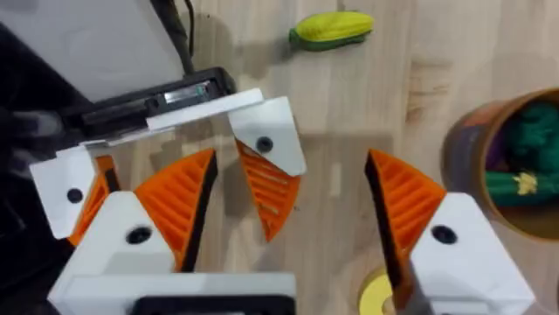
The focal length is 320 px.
The distance between the lens and the orange wedge at pixel 265,197 is 223 millimeters.
Judging by eye, the holder at pixel 470,157 is 300 millimeters from the camera.
In this photo, of the spot at pixel 308,144 and the spot at pixel 67,16, the more distant one is the spot at pixel 308,144.
For the spot at pixel 519,291 versus the spot at pixel 529,31, the deeper object is the spot at pixel 529,31.
Looking through the camera, the spot at pixel 319,16 is about 350 millimeters away.
The z-distance from the camera to the spot at pixel 297,97 is 381 millimeters.
From the viewpoint of this photo, the spot at pixel 353,15 is 351 millimeters away.
